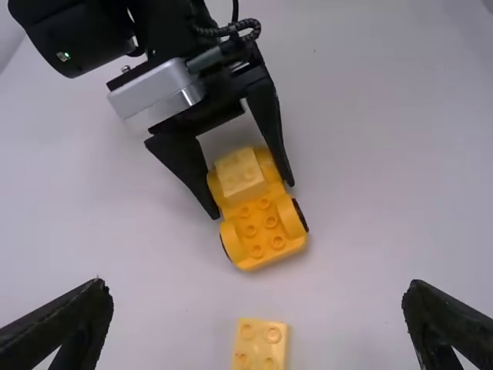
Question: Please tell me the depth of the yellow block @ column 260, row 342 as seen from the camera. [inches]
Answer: 7.2 in from the camera.

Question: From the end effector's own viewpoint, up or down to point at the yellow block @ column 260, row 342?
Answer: Down from the camera's view.

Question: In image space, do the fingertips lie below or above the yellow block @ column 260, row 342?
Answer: The fingertips appear above the yellow block @ column 260, row 342 in the image.

